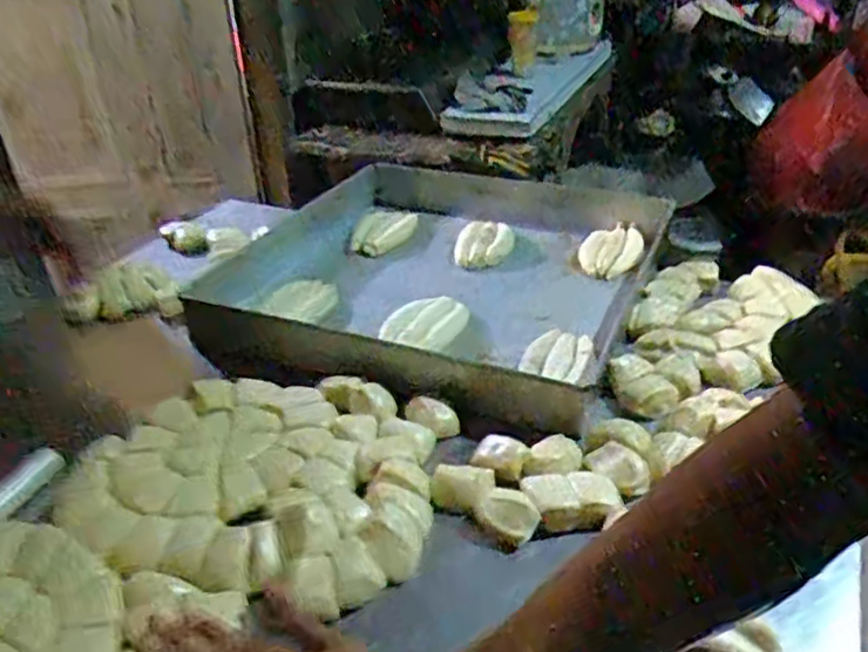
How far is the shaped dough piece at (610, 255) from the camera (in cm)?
98.1
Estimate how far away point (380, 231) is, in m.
1.022
